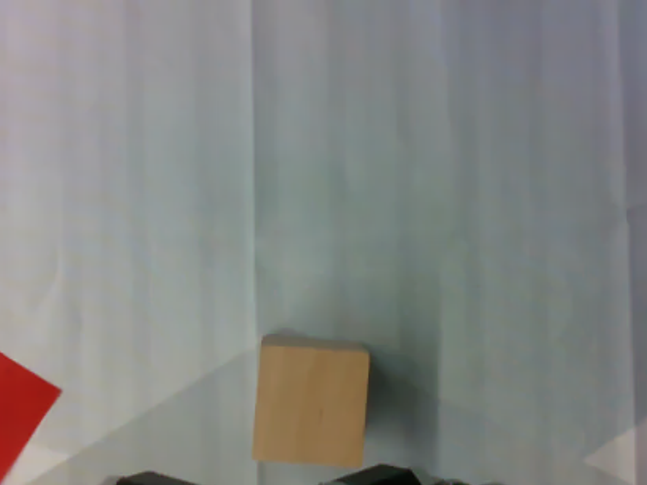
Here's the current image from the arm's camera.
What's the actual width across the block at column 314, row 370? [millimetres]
56
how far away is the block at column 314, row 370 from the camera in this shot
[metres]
0.369
